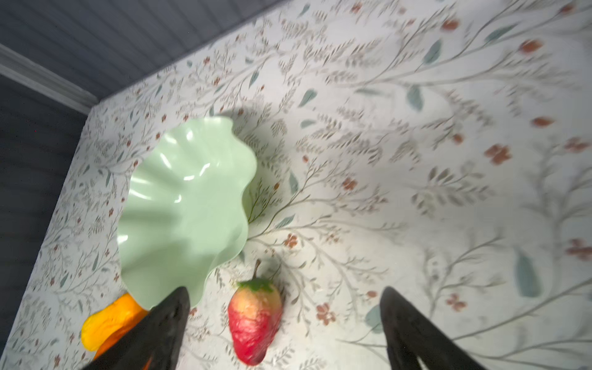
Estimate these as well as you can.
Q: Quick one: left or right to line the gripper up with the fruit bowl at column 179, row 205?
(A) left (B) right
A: (A)
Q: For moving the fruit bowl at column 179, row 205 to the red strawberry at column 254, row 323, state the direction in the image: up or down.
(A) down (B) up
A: (A)
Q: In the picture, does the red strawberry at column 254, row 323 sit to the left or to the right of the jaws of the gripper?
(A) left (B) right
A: (A)
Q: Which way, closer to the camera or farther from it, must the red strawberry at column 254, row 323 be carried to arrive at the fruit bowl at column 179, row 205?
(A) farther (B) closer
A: (A)
